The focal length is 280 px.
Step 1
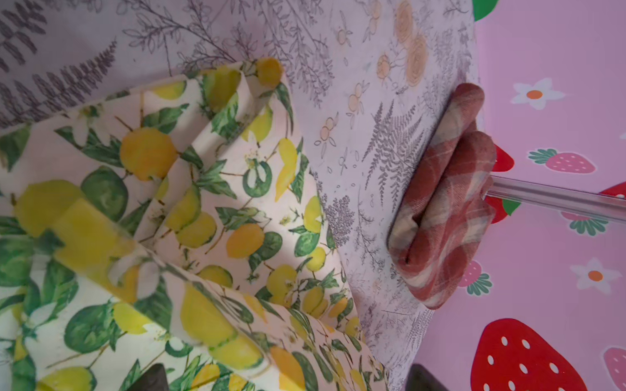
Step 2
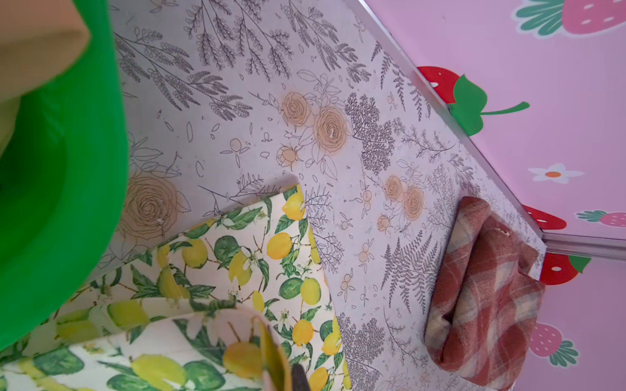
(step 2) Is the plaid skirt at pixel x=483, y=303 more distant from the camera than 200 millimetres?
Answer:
yes
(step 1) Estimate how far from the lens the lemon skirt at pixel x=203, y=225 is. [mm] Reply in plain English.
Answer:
The camera is separated from the lemon skirt at pixel x=203, y=225 by 131 millimetres.
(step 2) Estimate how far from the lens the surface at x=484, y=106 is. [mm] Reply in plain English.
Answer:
By my estimate, the surface at x=484, y=106 is 391 millimetres from the camera.
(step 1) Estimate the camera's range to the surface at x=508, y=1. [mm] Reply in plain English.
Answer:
The surface at x=508, y=1 lies at roughly 356 millimetres from the camera.
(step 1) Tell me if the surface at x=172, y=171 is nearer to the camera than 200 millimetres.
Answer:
yes
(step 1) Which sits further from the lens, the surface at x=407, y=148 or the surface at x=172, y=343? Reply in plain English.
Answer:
Checking the surface at x=172, y=343 against the surface at x=407, y=148, the farther from the camera turns out to be the surface at x=407, y=148.
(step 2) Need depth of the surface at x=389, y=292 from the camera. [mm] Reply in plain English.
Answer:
The z-distance from the camera to the surface at x=389, y=292 is 328 millimetres.
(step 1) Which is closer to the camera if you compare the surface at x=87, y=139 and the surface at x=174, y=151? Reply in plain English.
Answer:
Comparing the surface at x=87, y=139 with the surface at x=174, y=151, the nearer to the camera is the surface at x=87, y=139.
